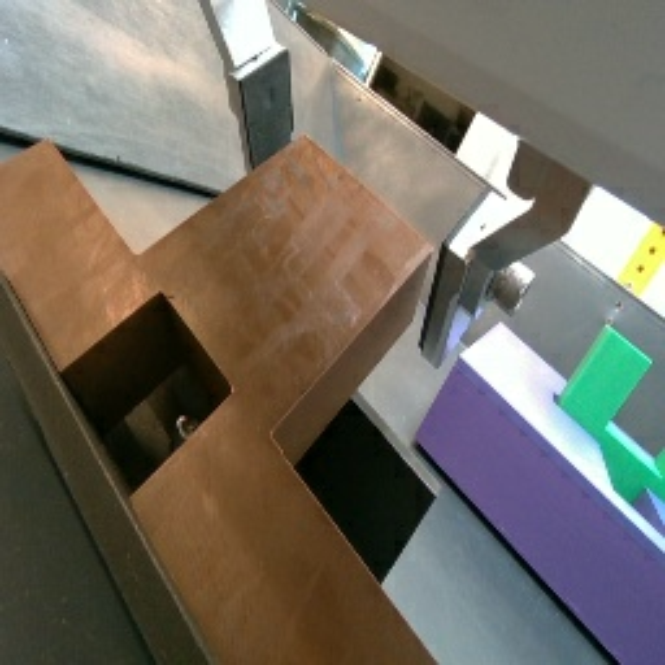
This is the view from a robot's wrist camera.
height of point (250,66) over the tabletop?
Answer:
roughly 4.0 inches
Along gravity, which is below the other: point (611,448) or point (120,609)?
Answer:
point (120,609)
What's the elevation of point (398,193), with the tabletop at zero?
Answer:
roughly 2.9 inches
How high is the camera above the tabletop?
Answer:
roughly 4.2 inches
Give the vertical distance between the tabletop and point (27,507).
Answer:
roughly 0.0 inches
